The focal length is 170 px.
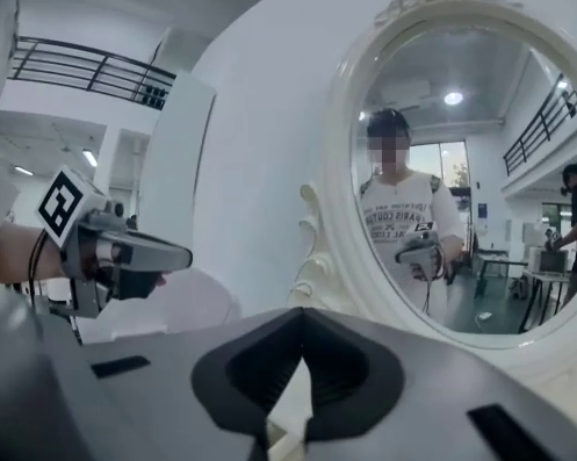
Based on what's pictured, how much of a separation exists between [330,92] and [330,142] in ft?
0.367

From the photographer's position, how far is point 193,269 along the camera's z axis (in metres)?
0.766

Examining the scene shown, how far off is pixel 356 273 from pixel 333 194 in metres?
0.119

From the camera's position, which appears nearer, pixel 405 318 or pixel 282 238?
pixel 405 318

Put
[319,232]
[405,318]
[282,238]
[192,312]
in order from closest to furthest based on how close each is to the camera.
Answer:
[405,318], [319,232], [282,238], [192,312]

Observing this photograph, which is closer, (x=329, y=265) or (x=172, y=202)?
(x=329, y=265)

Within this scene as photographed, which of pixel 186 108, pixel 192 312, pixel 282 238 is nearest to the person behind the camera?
pixel 282 238

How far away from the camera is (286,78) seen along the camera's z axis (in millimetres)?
426

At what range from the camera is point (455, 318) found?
0.560ft

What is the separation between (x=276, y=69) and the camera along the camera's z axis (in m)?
0.465

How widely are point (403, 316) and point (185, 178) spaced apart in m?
1.001

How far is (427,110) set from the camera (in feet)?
0.667

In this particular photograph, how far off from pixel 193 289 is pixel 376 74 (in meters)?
0.928

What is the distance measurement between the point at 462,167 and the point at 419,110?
12.1cm

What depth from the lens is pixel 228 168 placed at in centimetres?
61.8

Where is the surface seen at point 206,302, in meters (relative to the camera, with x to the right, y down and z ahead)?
(-0.306, 0.265, 0.600)

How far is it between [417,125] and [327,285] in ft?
1.002

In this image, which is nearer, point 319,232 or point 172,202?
point 319,232

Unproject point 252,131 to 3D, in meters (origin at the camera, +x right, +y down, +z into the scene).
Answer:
(-0.122, -0.320, 0.522)

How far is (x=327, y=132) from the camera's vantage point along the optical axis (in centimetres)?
26.3

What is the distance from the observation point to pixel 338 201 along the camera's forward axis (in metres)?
0.245

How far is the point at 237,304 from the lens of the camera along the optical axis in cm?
51.8

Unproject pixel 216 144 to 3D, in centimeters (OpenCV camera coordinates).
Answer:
(-33.6, -38.9, 73.0)
